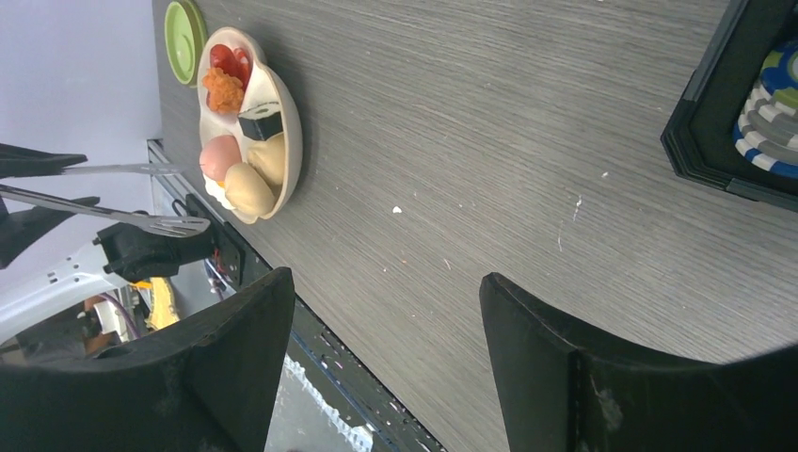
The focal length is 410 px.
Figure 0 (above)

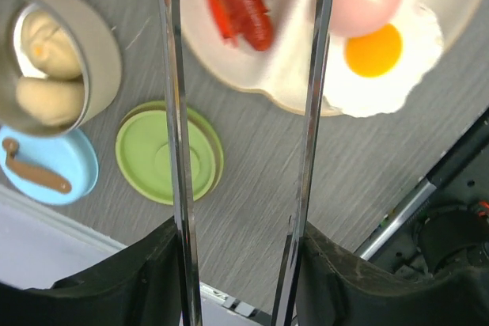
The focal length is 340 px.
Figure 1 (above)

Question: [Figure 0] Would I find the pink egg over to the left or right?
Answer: left

